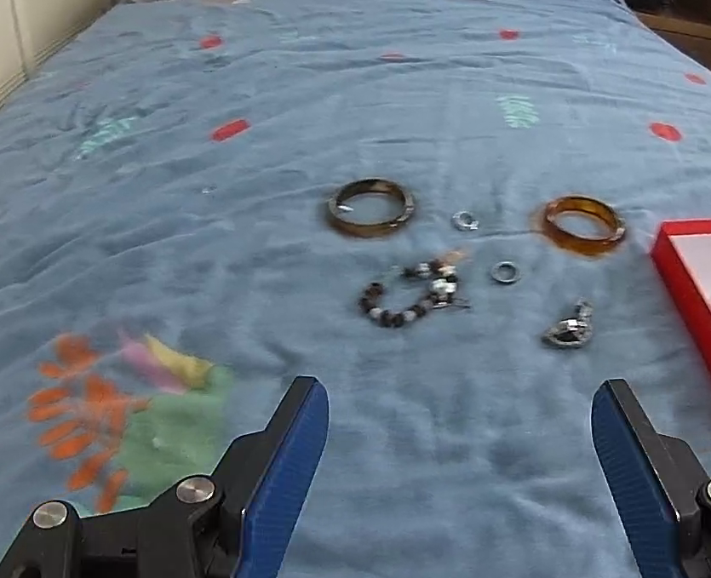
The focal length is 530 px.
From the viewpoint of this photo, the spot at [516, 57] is 74.3cm away.
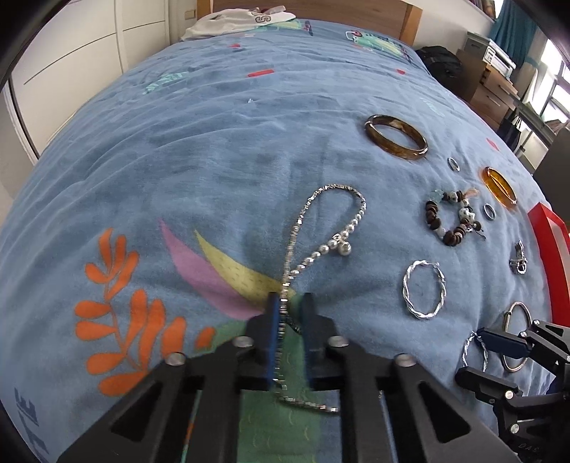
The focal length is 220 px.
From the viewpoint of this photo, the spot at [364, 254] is 12.9cm away.
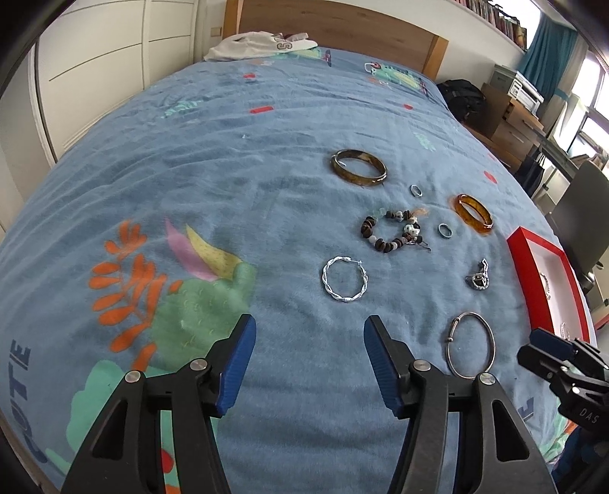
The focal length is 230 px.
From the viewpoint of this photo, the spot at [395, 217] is 24.6cm away.
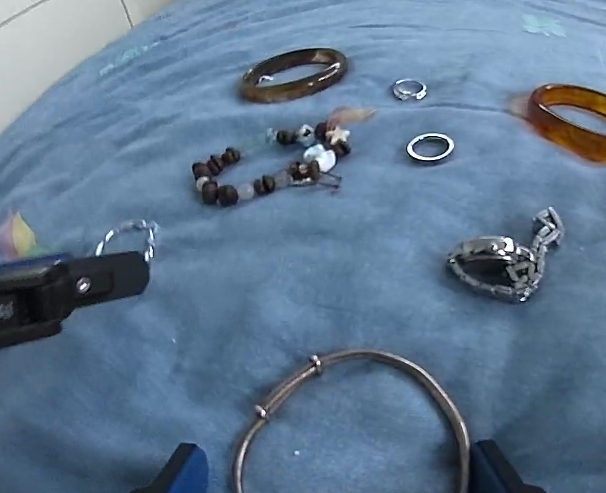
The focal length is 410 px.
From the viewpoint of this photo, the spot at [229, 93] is 27.6cm away.
